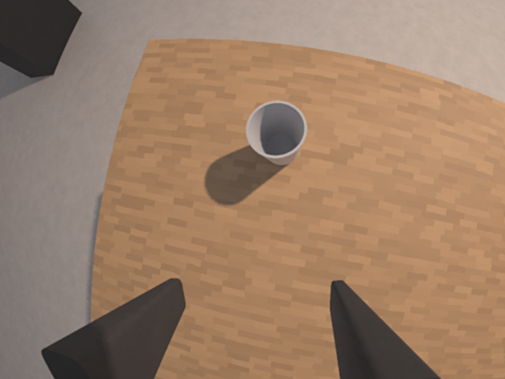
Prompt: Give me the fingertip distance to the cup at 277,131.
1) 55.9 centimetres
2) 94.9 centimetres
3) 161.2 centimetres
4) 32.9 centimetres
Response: 4)

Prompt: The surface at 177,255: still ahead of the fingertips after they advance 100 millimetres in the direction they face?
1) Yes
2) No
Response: 1)

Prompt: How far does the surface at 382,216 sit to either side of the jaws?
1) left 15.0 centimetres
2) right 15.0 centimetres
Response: 2)

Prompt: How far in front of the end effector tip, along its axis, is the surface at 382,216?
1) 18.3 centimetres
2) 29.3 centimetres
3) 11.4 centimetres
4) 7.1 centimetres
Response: 2)

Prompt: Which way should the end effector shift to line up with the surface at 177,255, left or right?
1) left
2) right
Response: 1)

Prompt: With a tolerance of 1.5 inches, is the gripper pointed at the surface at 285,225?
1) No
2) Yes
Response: 1)

